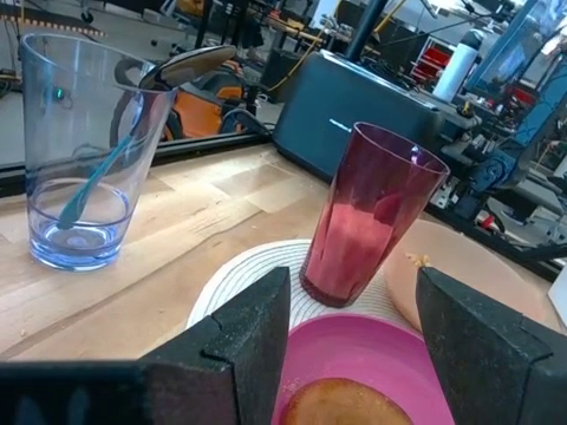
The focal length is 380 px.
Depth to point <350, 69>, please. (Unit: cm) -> 57.3 centimeters
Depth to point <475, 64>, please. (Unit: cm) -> 140.9 centimeters
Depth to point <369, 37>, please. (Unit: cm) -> 117.4 centimeters
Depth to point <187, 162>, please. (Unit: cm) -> 51.4 centimeters
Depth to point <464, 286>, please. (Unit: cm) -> 8.7 centimeters
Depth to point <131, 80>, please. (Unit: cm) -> 28.4 centimeters
